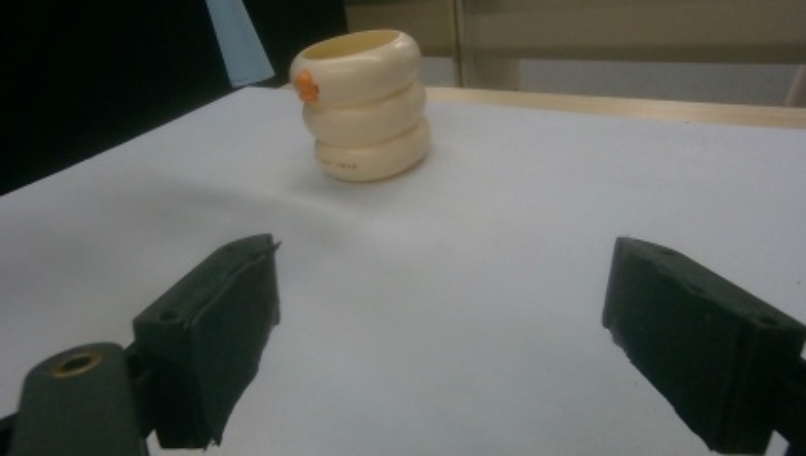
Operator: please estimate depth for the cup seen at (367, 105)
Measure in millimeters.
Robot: Around 304 millimeters.
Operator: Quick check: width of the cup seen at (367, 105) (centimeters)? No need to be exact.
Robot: Around 10 centimeters, I'd say.
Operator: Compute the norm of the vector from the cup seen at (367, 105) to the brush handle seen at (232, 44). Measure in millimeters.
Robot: Just about 98 millimeters.
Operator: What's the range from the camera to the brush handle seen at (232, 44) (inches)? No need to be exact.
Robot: The depth is 11 inches.
